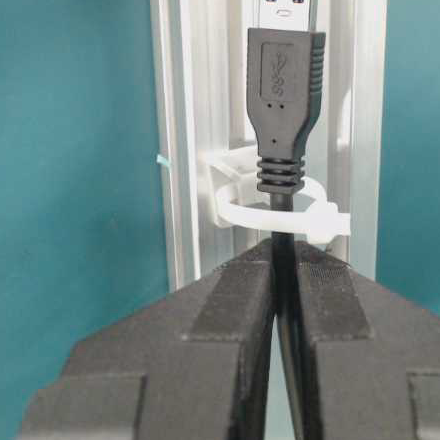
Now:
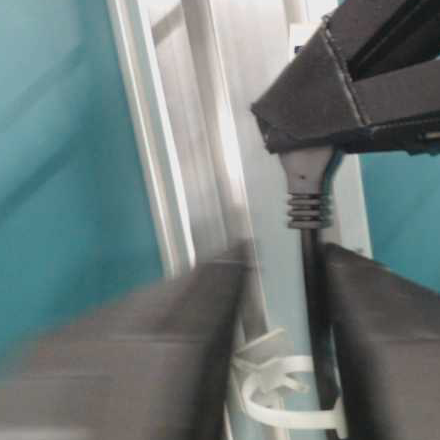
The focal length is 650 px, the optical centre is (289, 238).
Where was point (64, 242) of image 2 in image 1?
[48, 2]
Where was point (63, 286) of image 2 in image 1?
[41, 52]
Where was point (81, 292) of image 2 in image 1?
[60, 64]
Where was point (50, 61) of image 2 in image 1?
out of view
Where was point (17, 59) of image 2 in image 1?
out of view
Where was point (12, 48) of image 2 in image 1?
out of view
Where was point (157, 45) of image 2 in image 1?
out of view
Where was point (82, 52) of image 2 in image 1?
out of view
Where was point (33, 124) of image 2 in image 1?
out of view
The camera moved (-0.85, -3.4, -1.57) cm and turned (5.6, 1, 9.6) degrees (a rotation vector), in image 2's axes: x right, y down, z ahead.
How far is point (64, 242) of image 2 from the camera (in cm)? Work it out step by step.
In image 1: (48, 2)
Lens distortion: small
Corrected for the turn = (48, 2) rotated by (-5.6, -1, -9.6) degrees = (12, 113)
Disparity in y = 113 - 242 = -129 px
Pixels from centre = 113 - 238 = -125 px
Depth = (focal length * move down - pixels from centre * move ahead) / disparity = (650 * (-3.4) - (-125) * (-1.57)) / (-129) = (-2210 - 196.25) / (-129) = -2406.25 / (-129) = 18.7 cm
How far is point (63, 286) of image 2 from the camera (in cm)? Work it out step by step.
In image 1: (41, 52)
Lens distortion: small
Corrected for the turn = (41, 52) rotated by (-5.6, -1, -9.6) degrees = (11, 162)
Disparity in y = 162 - 286 = -124 px
Pixels from centre = 162 - 238 = -76 px
Depth = (focal length * move down - pixels from centre * move ahead) / disparity = (650 * (-3.4) - (-76) * (-1.57)) / (-124) = (-2210 - 119.32) / (-124) = -2329.32 / (-124) = 18.8 cm
